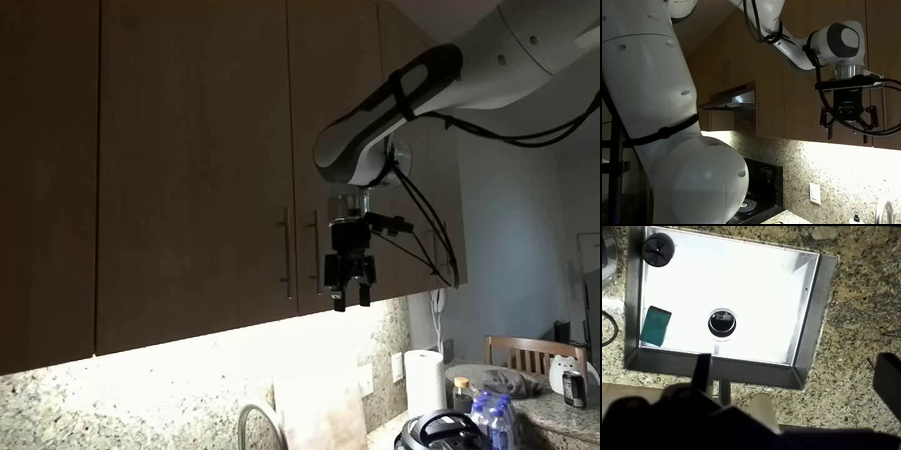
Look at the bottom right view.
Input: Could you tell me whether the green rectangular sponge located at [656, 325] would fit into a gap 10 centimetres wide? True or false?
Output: True.
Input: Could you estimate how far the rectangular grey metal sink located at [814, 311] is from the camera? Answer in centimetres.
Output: 87.9
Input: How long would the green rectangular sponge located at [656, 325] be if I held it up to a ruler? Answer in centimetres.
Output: 12.0
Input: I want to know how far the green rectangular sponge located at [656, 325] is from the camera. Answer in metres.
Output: 0.946
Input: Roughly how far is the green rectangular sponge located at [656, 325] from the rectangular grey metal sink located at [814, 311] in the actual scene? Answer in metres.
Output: 0.488
